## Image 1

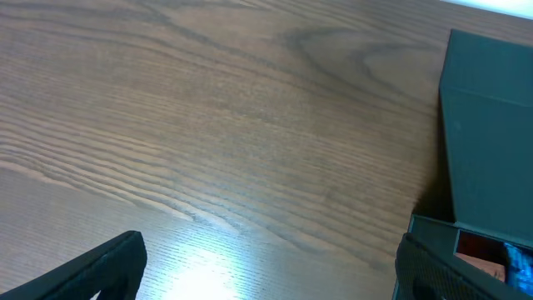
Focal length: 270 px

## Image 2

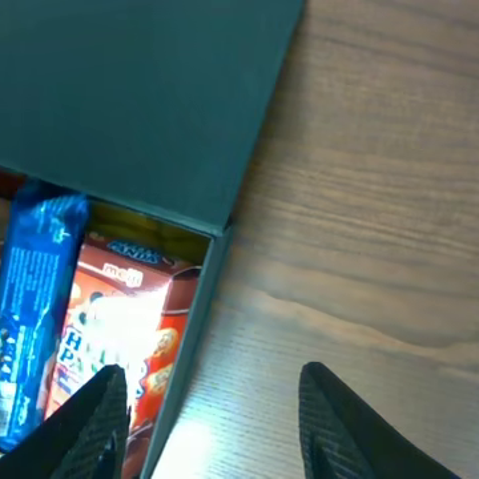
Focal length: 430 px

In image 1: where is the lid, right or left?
Right.
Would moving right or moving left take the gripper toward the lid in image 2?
Left.
